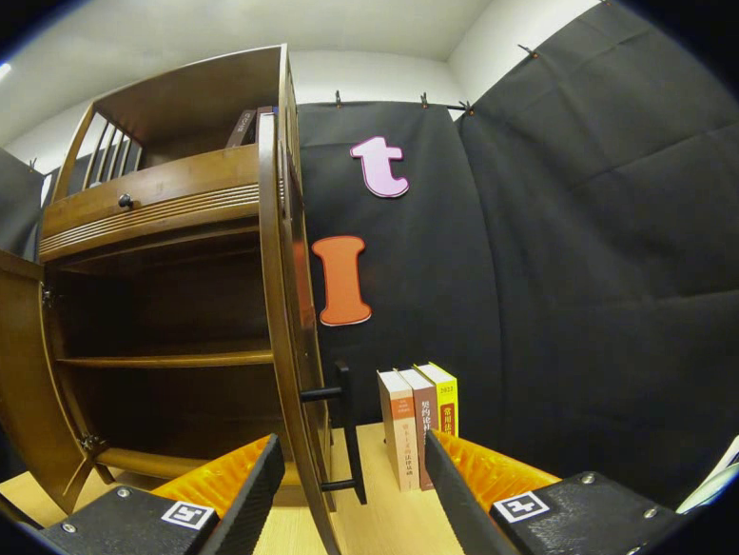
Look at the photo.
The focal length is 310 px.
Operator: Need depth of the spot at pixel (191, 126) from the camera. Measure in cm. A rough figure will do. Answer in a sentence.
Robot: I'd estimate 78 cm.
Operator: How far away from the viewer does the spot at pixel (373, 411) sit? Measure in cm. A rough figure will do. Answer in a sentence.
Robot: That's 95 cm.
Operator: Is the spot at pixel (464, 400) more in the foreground than the spot at pixel (364, 97)? (Y/N)
Robot: Y.
Operator: Which would the camera see as farther away: the spot at pixel (265, 414) or the spot at pixel (347, 247)? Answer in a sentence.
Robot: The spot at pixel (347, 247) sits farther back.
Operator: Between the spot at pixel (347, 247) and the spot at pixel (191, 126), what's the distance? Measure in cm. A rough figure will do. Tell me briefly.
Robot: Roughly 74 cm in a straight line.
Operator: What's the depth of the spot at pixel (315, 284) in this frame? Measure in cm. A rough figure will do. Answer in a sentence.
Robot: Its depth is about 98 cm.
Operator: Could you tell me how far apart the spot at pixel (464, 400) and the spot at pixel (315, 284) really are? Measure in cm. A rough figure will do. Answer in a sentence.
Robot: It comes to 71 cm.
Operator: how far away is the spot at pixel (373, 411) from the spot at pixel (265, 414)
Measure in cm. A rough figure will do. Tell me briefly.
Robot: Somewhere around 39 cm.
